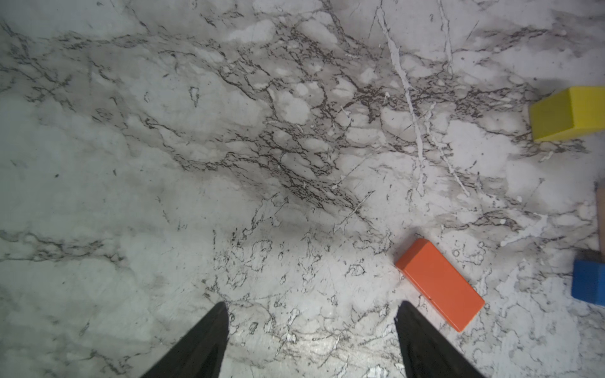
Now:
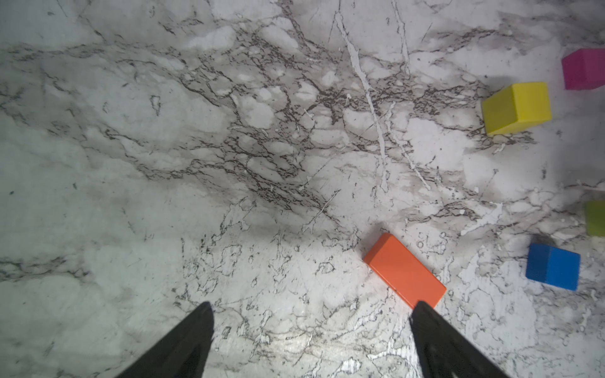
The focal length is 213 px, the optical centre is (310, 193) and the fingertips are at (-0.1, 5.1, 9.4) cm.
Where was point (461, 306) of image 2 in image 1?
[498, 321]
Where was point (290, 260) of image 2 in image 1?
[320, 259]
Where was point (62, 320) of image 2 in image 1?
[98, 302]
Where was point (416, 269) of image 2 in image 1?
[452, 279]
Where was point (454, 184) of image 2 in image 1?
[496, 192]
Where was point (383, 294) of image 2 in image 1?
[414, 302]
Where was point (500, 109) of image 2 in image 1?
[551, 114]
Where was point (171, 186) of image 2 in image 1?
[206, 177]
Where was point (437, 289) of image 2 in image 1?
[474, 302]
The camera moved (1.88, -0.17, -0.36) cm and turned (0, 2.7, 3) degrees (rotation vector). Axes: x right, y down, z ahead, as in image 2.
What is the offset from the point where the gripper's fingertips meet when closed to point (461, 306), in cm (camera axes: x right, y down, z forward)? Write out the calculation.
Same point in image 1: (498, 321)
Lens distortion: small
With the camera's turn undone = (498, 321) rotated by (0, -2.7, -3) degrees = (487, 307)
Shift in x = 487 - 461 = 26 px
Pixels from centre = 487 - 310 = 177 px
Depth = (focal length * move right - pixels from centre * move ahead) / shift = (213 * 1.88 - 177 * (-0.36)) / 26 = (400.44 - (-63.72)) / 26 = 464.16 / 26 = 17.9 cm
Right of the camera ~ 12.7 cm
Down from the camera ~ 8.8 cm
Offset = (right, down, depth) - fingertips = (12.7, 8.8, 17.9) - (-0.1, 5.1, 9.4) = (12.8, 3.7, 8.5) cm
Would the fingertips close on that exact spot? no
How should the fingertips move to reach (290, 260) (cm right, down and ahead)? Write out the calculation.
Same point in image 1: (320, 259)
Lens distortion: small
With the camera's turn undone = (320, 259) rotated by (0, -2.7, -3) degrees = (313, 259)
Shift in x = 313 - 290 = 23 px
Pixels from centre = 313 - 310 = 3 px
Depth = (focal length * move right - pixels from centre * move ahead) / shift = (213 * 1.88 - 3 * (-0.36)) / 23 = (400.44 - (-1.08)) / 23 = 401.52 / 23 = 17.5 cm
Right of the camera ~ -1.7 cm
Down from the camera ~ 5.1 cm
Offset = (right, down, depth) - fingertips = (-1.7, 5.1, 17.5) - (-0.1, 5.1, 9.4) = (-1.6, 0.0, 8.1) cm
Would the fingertips close on that exact spot? no
